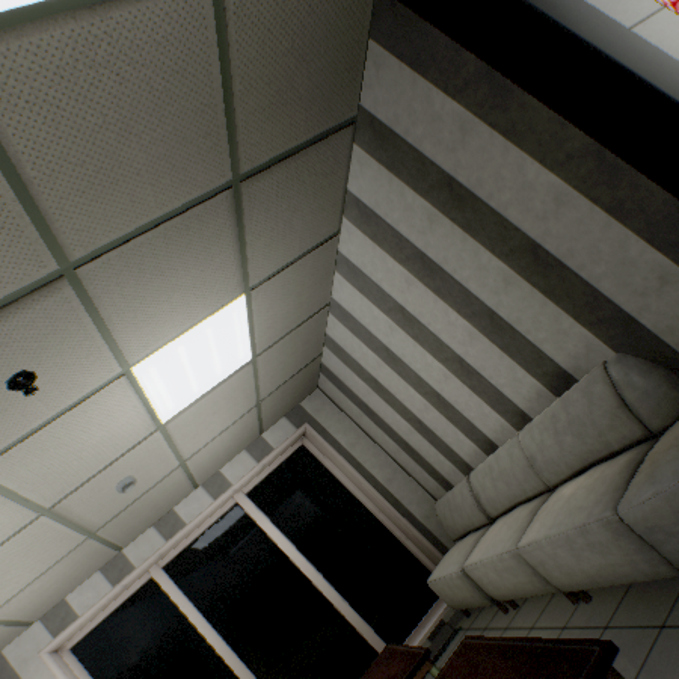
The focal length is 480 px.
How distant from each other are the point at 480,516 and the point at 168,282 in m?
3.68

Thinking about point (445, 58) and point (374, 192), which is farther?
point (374, 192)

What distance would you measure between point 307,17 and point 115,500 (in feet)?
13.1

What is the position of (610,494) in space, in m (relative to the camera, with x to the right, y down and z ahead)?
(1.52, 0.87, 2.51)

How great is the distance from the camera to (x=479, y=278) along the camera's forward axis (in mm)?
3291

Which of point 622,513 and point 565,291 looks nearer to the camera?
point 622,513

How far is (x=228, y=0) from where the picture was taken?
2.17 metres

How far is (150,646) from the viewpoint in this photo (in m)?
5.04

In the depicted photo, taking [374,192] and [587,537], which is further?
[374,192]

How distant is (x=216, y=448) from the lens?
5.38 metres

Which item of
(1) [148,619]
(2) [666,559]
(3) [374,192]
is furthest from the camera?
(1) [148,619]

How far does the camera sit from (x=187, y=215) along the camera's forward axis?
2777mm

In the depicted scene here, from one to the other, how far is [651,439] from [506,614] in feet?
8.30

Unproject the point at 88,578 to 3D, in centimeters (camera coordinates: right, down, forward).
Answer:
(-267, 259, 516)

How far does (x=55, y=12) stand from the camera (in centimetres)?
178

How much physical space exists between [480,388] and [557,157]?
2010 millimetres

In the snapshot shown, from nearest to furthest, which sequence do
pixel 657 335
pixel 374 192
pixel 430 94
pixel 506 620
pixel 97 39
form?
pixel 97 39, pixel 657 335, pixel 430 94, pixel 374 192, pixel 506 620

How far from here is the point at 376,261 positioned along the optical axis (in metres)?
4.05

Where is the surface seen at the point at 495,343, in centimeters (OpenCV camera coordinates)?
(117, 4, 352)

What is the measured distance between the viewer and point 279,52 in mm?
2522

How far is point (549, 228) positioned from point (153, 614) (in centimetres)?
548

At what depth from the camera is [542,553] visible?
10.00 feet

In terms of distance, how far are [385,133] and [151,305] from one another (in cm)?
181
